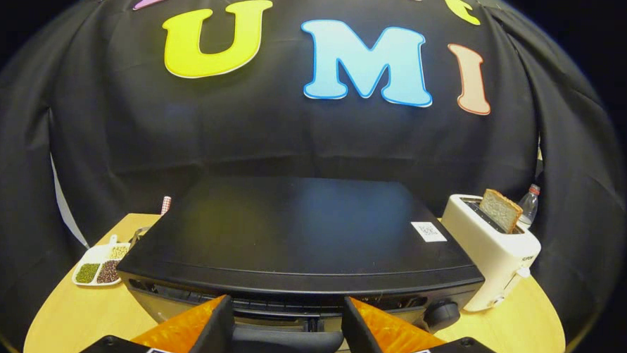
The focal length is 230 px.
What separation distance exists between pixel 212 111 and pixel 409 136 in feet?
1.743

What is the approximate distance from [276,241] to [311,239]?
0.098ft

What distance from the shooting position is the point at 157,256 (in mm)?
144

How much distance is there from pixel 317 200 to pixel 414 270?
0.148 meters

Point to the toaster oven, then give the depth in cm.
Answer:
(298, 242), 18.4 cm

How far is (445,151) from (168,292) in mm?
733

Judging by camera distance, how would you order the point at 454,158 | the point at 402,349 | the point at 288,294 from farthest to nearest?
the point at 454,158, the point at 288,294, the point at 402,349

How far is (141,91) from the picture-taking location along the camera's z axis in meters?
0.469

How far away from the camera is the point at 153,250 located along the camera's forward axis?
5.86 inches

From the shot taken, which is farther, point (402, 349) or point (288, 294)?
point (288, 294)

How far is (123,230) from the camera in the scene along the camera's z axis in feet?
1.443

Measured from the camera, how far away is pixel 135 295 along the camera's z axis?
124 mm

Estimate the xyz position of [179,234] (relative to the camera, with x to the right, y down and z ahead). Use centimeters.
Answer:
(-12.3, 5.8, 17.6)

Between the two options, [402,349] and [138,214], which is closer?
[402,349]

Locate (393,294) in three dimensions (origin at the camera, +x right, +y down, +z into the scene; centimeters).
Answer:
(5.8, 9.1, 13.1)

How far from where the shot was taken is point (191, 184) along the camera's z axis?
0.571m

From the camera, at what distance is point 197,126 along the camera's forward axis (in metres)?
0.530

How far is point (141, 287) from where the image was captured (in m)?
0.122
